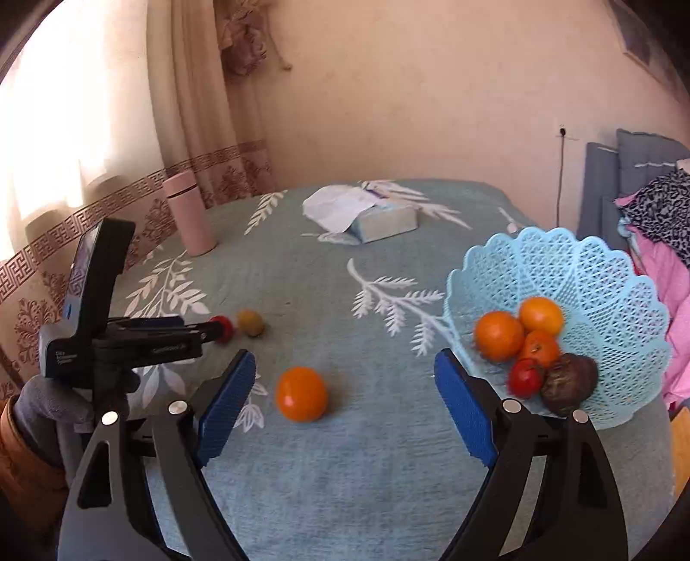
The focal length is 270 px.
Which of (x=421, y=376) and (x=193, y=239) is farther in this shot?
(x=193, y=239)

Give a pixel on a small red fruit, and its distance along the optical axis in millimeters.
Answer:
(525, 378), 135 millimeters

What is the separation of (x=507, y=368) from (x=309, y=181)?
4.050ft

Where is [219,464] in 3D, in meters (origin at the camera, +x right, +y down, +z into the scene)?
(-0.090, 0.133, 0.146)

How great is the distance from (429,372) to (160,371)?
0.27 metres

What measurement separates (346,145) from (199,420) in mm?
1245

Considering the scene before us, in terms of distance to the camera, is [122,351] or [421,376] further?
[421,376]

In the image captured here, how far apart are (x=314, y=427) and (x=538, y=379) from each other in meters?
0.16

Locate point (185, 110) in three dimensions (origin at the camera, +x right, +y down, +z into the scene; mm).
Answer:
(-467, -515, 565)

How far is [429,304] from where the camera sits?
0.854ft

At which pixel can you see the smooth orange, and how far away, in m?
(301, 394), 0.164 m

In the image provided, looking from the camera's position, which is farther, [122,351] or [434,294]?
[434,294]

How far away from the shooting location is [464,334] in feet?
0.58

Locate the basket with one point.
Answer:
[604,276]

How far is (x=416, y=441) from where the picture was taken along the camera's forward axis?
151mm

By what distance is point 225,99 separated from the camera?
702mm

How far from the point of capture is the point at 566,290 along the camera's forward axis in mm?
205

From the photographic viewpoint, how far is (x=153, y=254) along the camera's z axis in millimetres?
487

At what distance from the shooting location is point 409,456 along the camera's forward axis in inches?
5.58

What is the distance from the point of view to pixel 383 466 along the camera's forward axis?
139 millimetres
